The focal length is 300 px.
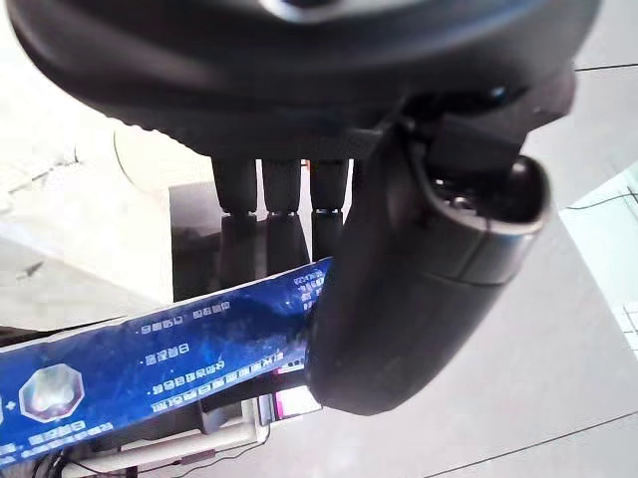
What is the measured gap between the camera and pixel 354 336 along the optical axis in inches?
2.68

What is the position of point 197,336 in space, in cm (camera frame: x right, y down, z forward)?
(-4.0, 2.8, 9.6)

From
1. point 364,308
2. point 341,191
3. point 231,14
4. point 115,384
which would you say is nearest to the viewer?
point 231,14

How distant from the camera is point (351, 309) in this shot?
6.5cm

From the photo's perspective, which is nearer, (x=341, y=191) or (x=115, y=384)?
(x=115, y=384)

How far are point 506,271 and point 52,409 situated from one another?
0.383ft

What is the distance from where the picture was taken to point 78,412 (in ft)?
0.271

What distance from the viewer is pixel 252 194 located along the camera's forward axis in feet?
0.431

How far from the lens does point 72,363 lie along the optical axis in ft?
0.280

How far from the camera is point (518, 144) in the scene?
4.6cm

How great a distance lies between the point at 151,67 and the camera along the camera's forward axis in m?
0.043

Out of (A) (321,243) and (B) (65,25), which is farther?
(A) (321,243)

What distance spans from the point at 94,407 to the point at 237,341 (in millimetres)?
43

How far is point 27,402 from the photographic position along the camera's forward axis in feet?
0.262

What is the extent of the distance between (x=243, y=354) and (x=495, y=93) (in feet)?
0.319

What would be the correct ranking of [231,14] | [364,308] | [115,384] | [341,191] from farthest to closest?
[341,191]
[115,384]
[364,308]
[231,14]

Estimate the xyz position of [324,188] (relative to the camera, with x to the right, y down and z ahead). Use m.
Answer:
(0.002, -0.026, 0.128)

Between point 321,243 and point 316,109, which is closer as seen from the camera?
point 316,109

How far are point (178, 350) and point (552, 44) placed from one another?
0.110m

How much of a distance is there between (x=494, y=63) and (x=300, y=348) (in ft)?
0.315

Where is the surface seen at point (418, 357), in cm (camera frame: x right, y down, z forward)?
(2.1, 2.3, 6.4)

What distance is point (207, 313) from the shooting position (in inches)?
3.90

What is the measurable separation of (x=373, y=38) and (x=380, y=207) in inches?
0.95
